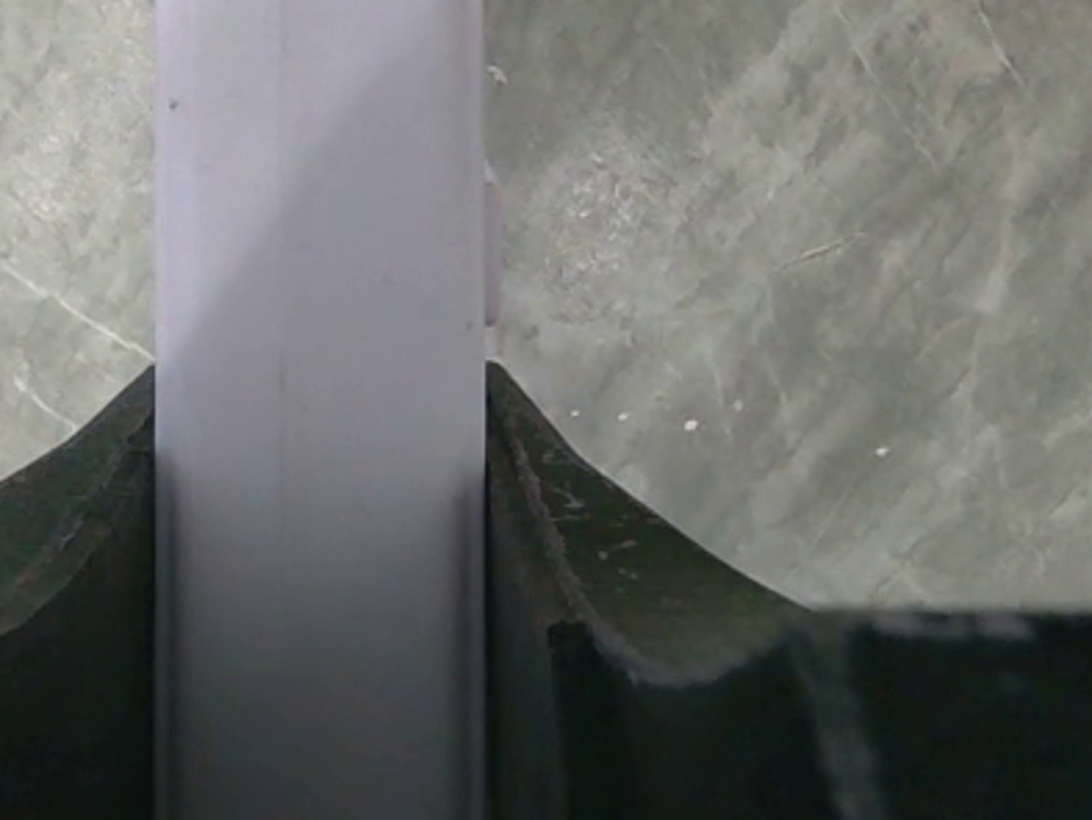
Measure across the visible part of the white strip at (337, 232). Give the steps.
Actual size ≈ 2.8 cm
Edge pixels: (159, 232), (483, 232)
Size in pixels = 483 - 159 = 324 px
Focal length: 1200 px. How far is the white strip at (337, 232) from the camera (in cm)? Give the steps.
Distance from the camera = focal length × actual size / size in pixels = 1200 × 2.8 / 324 = 10.4 cm
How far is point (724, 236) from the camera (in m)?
0.25
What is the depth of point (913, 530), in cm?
27.4
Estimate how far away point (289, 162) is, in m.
0.10
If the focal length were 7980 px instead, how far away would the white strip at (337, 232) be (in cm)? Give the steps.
Distance from the camera = focal length × actual size / size in pixels = 7980 × 2.8 / 324 = 69.0 cm
